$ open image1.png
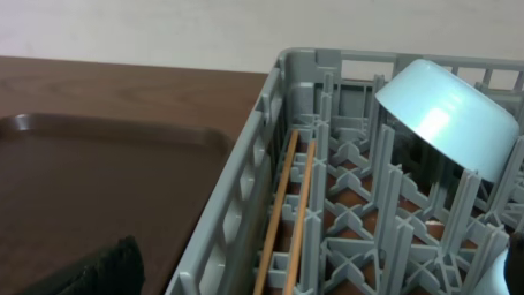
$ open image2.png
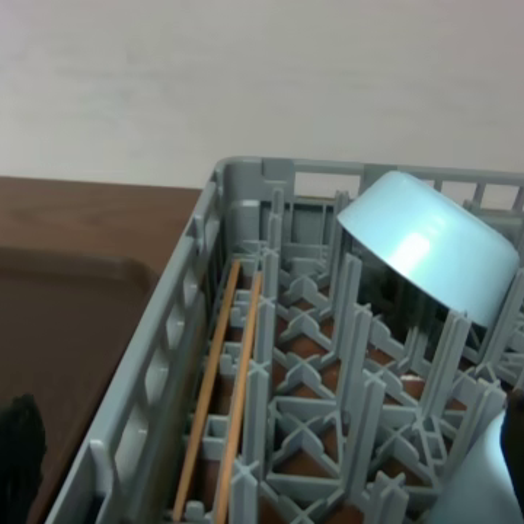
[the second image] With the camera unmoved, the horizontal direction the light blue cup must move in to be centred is left.
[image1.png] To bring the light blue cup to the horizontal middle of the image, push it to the left.
